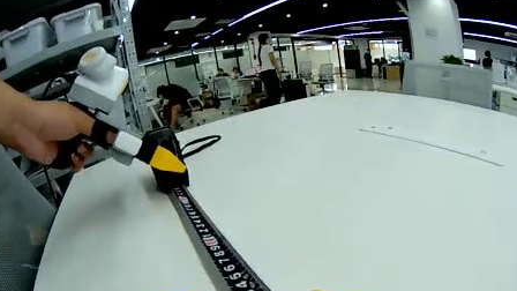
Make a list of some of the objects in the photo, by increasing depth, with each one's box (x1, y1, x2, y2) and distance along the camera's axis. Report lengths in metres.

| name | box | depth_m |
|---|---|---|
| white office chair | [319, 64, 335, 94] | 5.007 |
| white office chair | [213, 76, 240, 114] | 5.015 |
| white office chair | [298, 61, 313, 80] | 5.224 |

